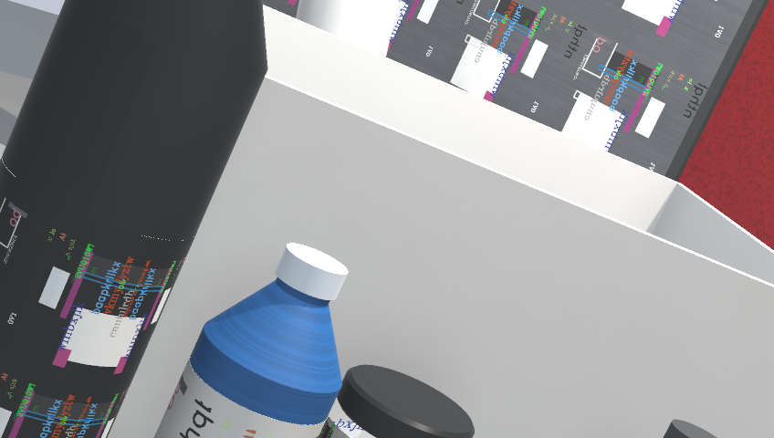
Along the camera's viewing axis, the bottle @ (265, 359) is 64.5 centimetres out.
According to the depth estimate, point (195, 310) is 72.2 centimetres from the camera.
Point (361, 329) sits 74.2 centimetres from the camera.
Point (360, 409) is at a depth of 67.8 centimetres.
